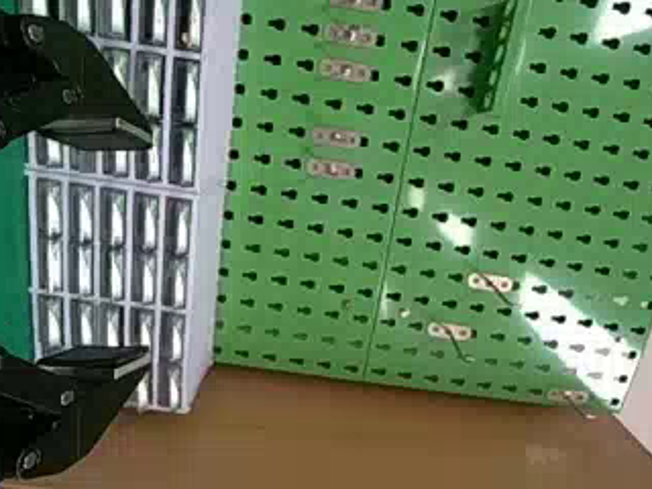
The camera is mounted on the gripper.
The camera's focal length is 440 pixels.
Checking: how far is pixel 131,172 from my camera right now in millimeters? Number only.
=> 668
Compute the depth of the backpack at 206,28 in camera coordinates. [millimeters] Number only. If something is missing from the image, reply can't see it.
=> can't see it
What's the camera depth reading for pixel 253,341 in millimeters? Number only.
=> 950
